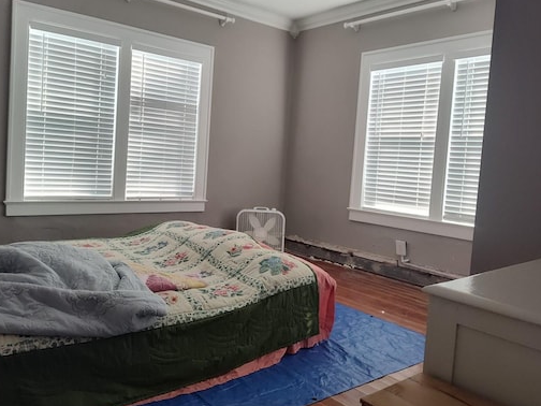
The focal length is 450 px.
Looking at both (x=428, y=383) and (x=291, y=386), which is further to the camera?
(x=291, y=386)

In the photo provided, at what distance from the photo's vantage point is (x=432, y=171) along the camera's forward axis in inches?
156

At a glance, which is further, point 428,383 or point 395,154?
point 395,154

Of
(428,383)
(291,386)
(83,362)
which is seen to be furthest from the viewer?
(291,386)

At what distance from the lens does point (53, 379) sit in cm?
165

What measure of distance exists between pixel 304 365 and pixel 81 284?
1215 mm

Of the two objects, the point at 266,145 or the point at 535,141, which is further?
the point at 266,145

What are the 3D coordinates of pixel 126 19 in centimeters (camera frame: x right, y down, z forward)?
(-124, -157, 372)

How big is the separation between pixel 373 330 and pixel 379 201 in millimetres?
1727

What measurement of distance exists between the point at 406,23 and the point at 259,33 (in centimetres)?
148

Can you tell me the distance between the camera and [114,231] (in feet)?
12.7

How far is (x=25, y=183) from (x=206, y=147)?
168 cm

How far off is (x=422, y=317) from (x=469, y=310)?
2.32 m

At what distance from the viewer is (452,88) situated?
3.80 metres

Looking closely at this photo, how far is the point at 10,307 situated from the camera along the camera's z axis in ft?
5.45

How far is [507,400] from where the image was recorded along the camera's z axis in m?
1.03

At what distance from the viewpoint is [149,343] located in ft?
6.17

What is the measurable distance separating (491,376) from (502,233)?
0.91 m

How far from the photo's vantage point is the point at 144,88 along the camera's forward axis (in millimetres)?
3908

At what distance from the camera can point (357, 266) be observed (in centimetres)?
452

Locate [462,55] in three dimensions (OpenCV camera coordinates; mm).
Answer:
(1563, -1210, 3734)

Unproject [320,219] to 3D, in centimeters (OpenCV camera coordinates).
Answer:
(53, 18, 485)

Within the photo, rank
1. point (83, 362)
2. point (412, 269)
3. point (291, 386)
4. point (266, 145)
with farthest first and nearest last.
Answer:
point (266, 145), point (412, 269), point (291, 386), point (83, 362)
